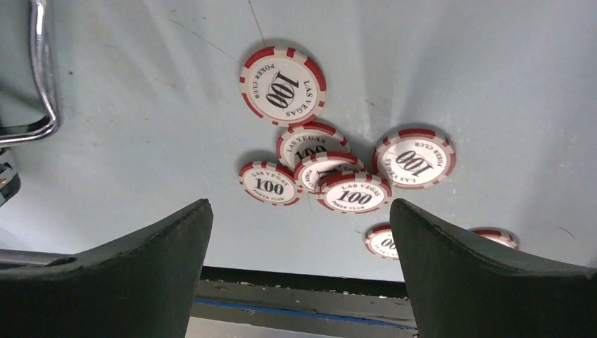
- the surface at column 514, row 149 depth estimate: 14.0 cm
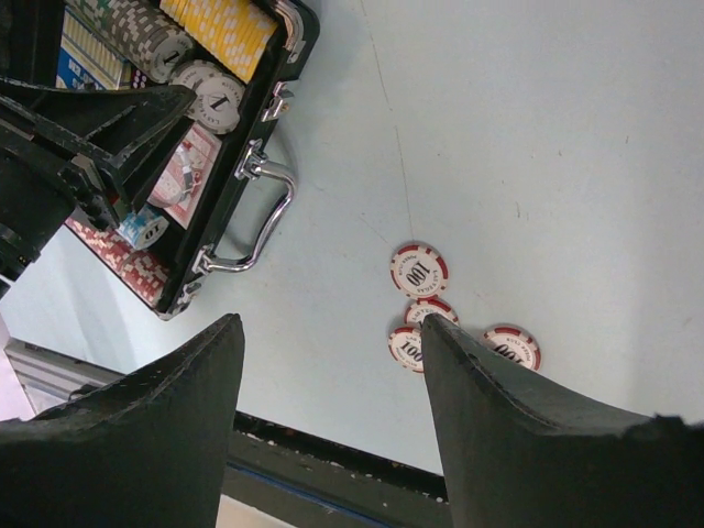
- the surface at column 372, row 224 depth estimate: 32.6 cm
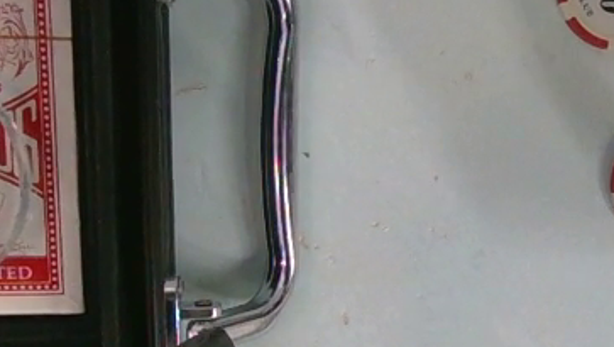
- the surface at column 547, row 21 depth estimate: 23.3 cm
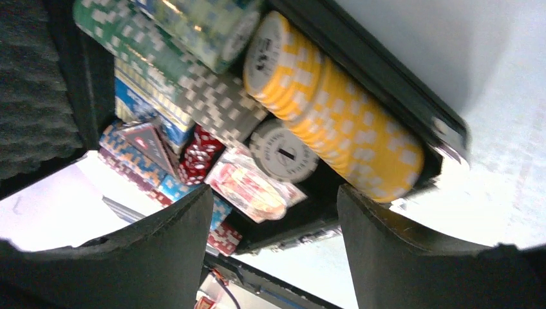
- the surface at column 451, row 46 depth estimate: 11.4 cm
